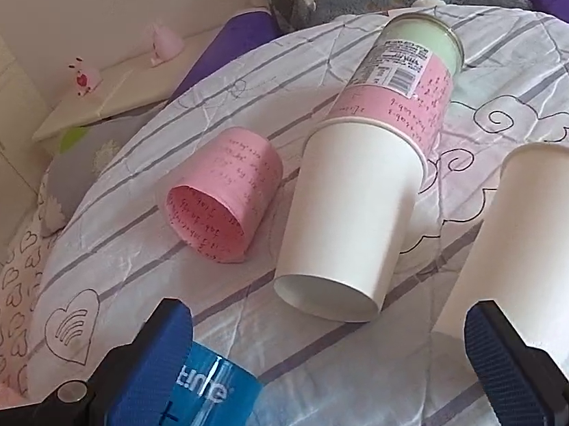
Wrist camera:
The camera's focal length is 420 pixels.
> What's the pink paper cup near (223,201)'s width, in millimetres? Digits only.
61
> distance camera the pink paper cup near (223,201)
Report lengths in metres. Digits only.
0.232
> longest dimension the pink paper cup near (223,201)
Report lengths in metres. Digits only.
0.088
